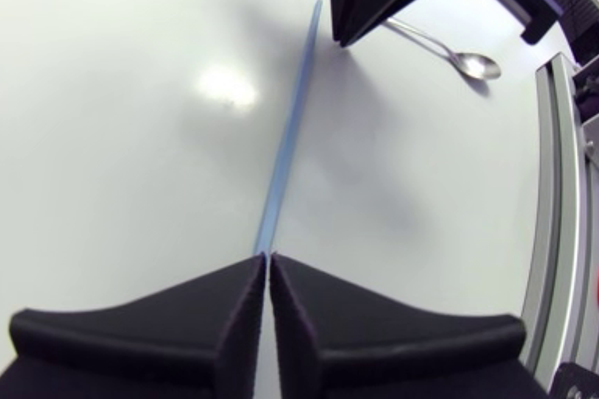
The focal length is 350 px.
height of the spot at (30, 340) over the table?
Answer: 0.101 m
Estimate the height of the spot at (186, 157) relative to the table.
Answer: 0.000 m
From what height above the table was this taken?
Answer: 0.150 m
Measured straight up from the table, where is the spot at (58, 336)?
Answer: 0.103 m
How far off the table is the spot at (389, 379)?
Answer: 0.110 m
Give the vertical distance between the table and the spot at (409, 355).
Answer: 0.113 m
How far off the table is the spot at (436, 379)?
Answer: 0.112 m
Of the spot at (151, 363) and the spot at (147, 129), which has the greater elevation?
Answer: the spot at (151, 363)
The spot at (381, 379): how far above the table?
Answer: 0.110 m
